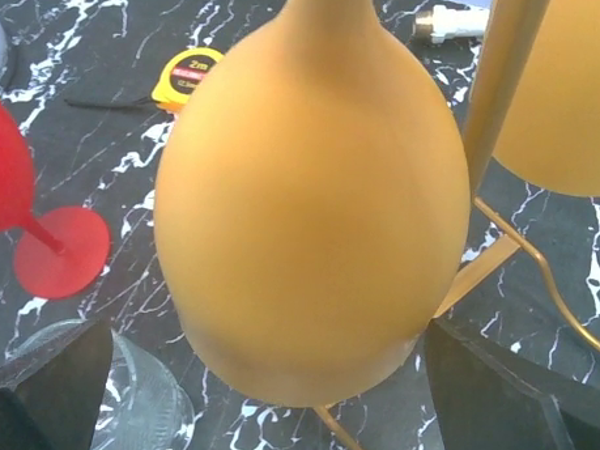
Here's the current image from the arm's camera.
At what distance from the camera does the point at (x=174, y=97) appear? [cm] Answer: 44.0 cm
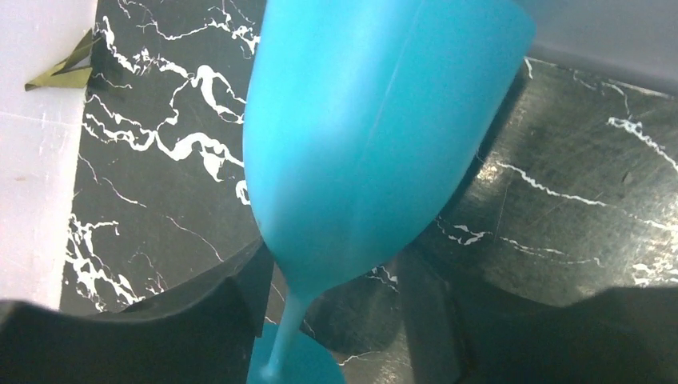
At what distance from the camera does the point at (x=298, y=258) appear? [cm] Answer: 12.3 cm
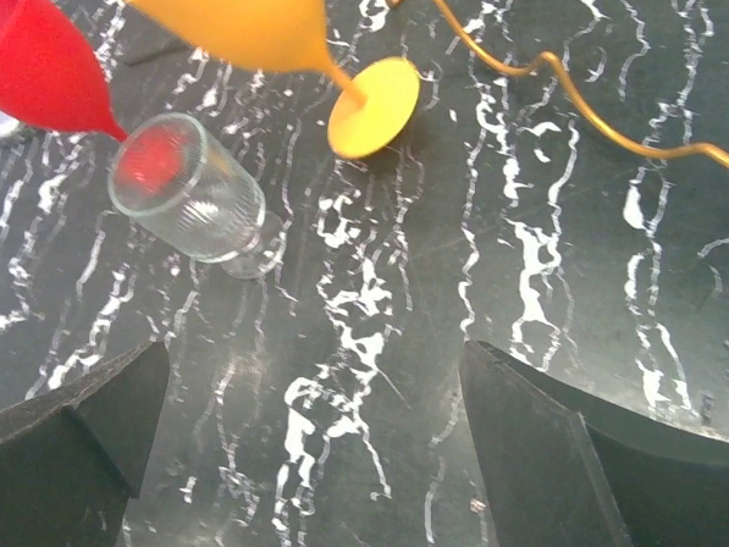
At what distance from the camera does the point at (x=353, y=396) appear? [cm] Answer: 32.6 cm
